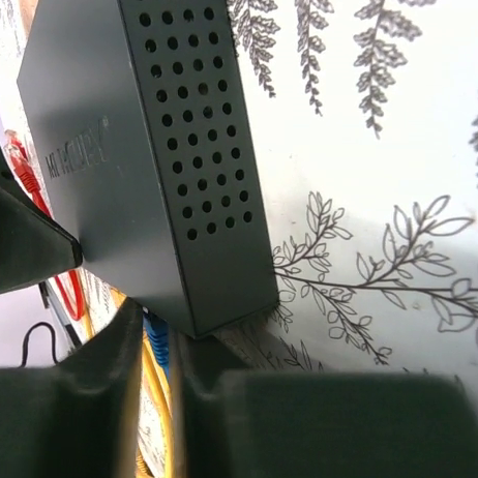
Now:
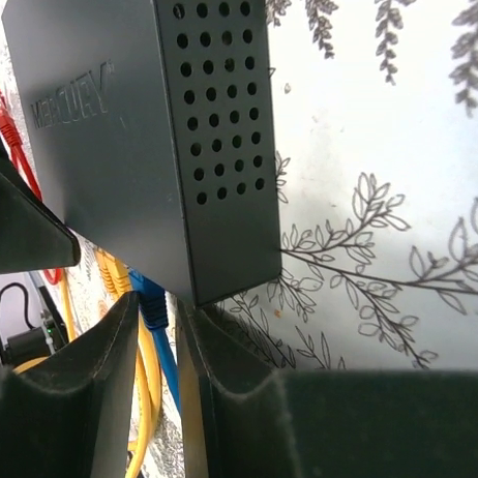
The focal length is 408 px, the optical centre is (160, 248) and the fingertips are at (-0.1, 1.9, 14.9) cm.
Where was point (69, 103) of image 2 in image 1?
[76, 154]
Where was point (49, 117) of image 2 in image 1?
[60, 167]
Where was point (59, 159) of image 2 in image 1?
[68, 201]
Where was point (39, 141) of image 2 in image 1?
[54, 187]
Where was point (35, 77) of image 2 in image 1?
[47, 132]
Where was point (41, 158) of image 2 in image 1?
[54, 201]
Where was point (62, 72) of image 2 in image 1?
[68, 127]
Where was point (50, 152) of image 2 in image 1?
[60, 195]
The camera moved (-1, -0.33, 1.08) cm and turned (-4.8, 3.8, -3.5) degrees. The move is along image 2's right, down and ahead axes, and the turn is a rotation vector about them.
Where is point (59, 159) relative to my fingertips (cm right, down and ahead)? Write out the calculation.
Same point in image 1: (68, 201)
Lens distortion: small
With the camera's turn undone = (68, 201) rotated by (4.8, -3.8, 3.5) degrees = (42, 158)
Parallax in x = 42 - 59 = -17 px
Pixels from centre = 42 - 160 = -118 px
Depth = (focal length × move right - pixels from centre × move ahead) / parallax = (408 × (-1) - (-118) × 1.08) / (-17) = (-408 - (-127.44)) / (-17) = -280.56 / (-17) = 16.5 cm
Right of the camera = (x - centre x) × depth / focal length = (59 - 160) × 16.5 / 408 = -4.1 cm
Down from the camera = (y - centre y) × depth / focal length = (159 - 248) × 16.5 / 408 = -3.6 cm
From the fingertips = (right, down, depth) - fingertips = (-4.1, -3.6, 16.5) - (-0.1, 1.9, 14.9) = (-4.0, -5.5, 1.6) cm
Between the fingers? no
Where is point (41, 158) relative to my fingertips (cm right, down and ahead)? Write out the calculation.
Same point in image 1: (54, 201)
Lens distortion: small
With the camera's turn undone = (54, 201) rotated by (4.8, -3.8, 3.5) degrees = (27, 157)
Parallax in x = 27 - 41 = -14 px
Pixels from centre = 27 - 160 = -133 px
Depth = (focal length × move right - pixels from centre × move ahead) / parallax = (408 × (-1) - (-133) × 1.08) / (-14) = (-408 - (-143.64)) / (-14) = -264.36 / (-14) = 18.9 cm
Right of the camera = (x - centre x) × depth / focal length = (41 - 160) × 18.9 / 408 = -5.5 cm
Down from the camera = (y - centre y) × depth / focal length = (158 - 248) × 18.9 / 408 = -4.2 cm
From the fingertips = (right, down, depth) - fingertips = (-5.5, -4.2, 18.9) - (-0.1, 1.9, 14.9) = (-5.4, -6.1, 4.0) cm
Between the fingers? no
